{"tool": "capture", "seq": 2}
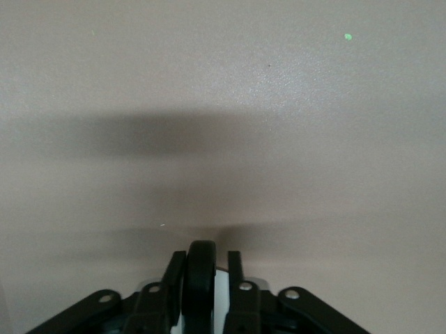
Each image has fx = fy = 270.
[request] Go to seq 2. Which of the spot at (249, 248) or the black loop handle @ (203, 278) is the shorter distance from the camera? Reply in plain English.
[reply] The spot at (249, 248) and the black loop handle @ (203, 278) differ in depth, and the closer of them is the black loop handle @ (203, 278).
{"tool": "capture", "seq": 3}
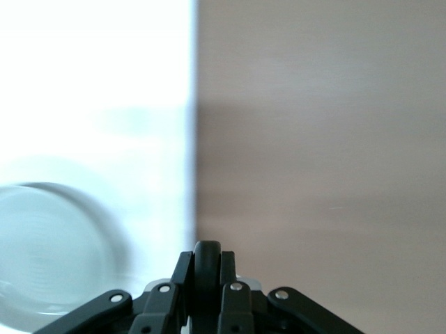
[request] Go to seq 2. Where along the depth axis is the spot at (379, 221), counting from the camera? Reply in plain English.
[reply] The spot at (379, 221) lies at roughly 19.5 centimeters from the camera.
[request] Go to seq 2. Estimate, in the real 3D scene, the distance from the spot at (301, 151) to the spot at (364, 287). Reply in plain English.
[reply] The distance from the spot at (301, 151) to the spot at (364, 287) is 12.0 centimeters.
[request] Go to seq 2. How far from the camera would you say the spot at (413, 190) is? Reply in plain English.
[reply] The distance from the camera to the spot at (413, 190) is 19.0 centimeters.
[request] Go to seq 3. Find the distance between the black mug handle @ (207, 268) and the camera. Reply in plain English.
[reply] The camera is separated from the black mug handle @ (207, 268) by 14.7 centimeters.
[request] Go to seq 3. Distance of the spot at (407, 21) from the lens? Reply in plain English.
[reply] The estimated depth of the spot at (407, 21) from the camera is 23.8 centimeters.
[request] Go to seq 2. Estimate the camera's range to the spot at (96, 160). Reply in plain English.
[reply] The camera is separated from the spot at (96, 160) by 18.6 centimeters.
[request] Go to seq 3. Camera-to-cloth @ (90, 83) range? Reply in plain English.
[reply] Relative to the camera, the cloth @ (90, 83) sits at a depth of 26.6 centimeters.
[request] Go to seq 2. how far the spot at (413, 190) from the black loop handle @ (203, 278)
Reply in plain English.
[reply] The Euclidean distance from the spot at (413, 190) to the black loop handle @ (203, 278) measures 15.9 centimeters.
